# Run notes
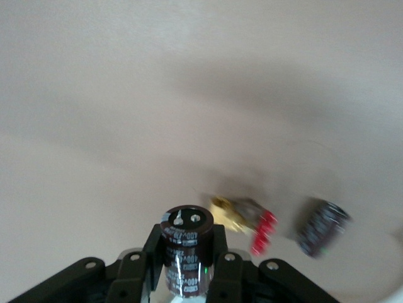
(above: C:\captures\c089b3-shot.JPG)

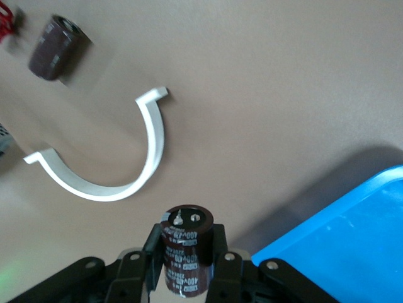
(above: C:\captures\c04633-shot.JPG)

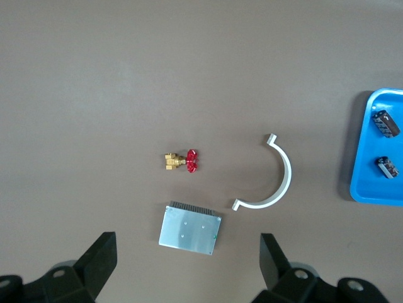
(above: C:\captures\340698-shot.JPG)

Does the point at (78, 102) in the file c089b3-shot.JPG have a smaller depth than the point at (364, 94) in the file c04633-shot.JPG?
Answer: no
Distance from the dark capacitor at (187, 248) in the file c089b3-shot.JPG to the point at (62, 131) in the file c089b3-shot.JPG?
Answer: 0.223 metres
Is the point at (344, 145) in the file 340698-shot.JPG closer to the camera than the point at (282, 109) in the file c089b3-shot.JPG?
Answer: no
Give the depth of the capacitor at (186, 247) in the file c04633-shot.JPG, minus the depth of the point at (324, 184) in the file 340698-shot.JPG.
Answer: -0.465 metres
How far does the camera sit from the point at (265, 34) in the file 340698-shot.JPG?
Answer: 0.534 metres
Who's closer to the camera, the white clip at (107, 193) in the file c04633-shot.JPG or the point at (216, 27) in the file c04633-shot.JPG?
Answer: the point at (216, 27) in the file c04633-shot.JPG
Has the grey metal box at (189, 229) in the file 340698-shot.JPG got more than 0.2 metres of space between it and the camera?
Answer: yes
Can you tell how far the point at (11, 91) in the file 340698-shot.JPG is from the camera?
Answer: 0.547 metres
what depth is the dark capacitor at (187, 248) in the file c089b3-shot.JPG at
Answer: 0.127 metres
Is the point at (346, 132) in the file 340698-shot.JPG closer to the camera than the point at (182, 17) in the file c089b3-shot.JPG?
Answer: no
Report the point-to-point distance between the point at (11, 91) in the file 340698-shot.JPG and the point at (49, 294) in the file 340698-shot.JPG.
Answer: 0.622 metres
